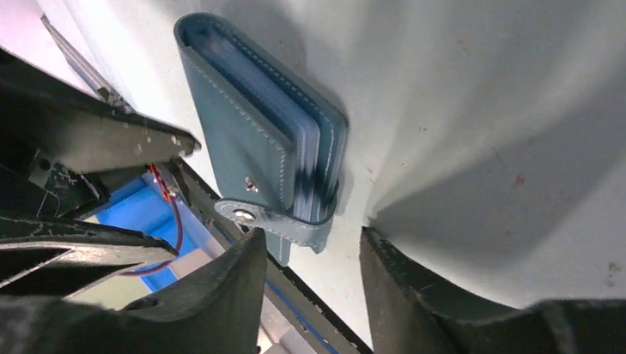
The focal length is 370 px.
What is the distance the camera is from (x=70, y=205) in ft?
1.231

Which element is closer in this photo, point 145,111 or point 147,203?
point 145,111

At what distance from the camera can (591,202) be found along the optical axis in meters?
0.071

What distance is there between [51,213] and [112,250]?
0.071m

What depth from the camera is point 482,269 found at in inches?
4.22

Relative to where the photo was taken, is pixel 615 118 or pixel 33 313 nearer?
pixel 33 313

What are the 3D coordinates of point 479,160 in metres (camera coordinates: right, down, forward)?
(0.039, -0.004, 0.086)

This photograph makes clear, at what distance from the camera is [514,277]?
9.9 cm

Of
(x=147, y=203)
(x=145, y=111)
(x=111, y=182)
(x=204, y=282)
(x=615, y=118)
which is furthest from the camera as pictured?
(x=147, y=203)

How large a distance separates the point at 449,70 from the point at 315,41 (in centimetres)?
4.3

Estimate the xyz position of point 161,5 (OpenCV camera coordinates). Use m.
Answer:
(-0.073, -0.083, 0.180)

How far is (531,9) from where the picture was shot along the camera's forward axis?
6.1 centimetres

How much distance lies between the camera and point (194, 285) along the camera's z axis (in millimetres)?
85

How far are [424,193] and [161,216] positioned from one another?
64.9 cm

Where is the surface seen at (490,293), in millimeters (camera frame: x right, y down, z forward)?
(54, 35, 110)

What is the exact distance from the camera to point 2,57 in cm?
14.6

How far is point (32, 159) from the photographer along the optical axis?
17.9cm

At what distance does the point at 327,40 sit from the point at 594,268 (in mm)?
85

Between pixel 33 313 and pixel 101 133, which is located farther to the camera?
pixel 101 133

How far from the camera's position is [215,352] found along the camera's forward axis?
6.3 centimetres

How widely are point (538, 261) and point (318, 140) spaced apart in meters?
0.071

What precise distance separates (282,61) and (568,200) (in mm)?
93

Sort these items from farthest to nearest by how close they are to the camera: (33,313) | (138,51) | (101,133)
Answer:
1. (138,51)
2. (101,133)
3. (33,313)
